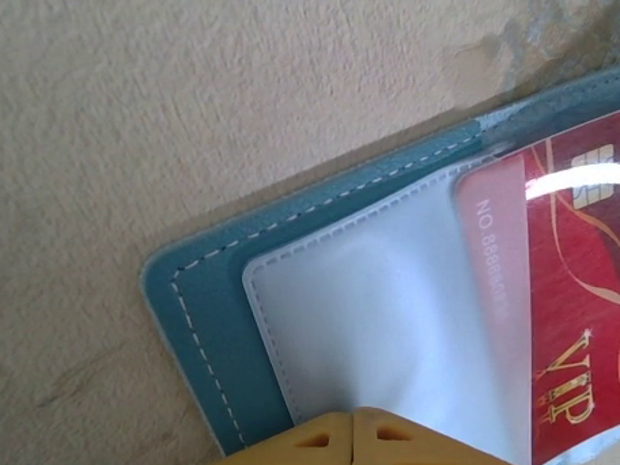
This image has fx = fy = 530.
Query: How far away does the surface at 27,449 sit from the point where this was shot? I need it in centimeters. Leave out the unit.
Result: 7.2
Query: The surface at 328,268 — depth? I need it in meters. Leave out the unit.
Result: 0.081
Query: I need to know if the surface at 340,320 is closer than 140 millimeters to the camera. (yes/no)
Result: Yes.
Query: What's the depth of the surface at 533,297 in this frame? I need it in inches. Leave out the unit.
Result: 4.0
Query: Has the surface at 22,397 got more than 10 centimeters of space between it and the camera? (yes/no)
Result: No.
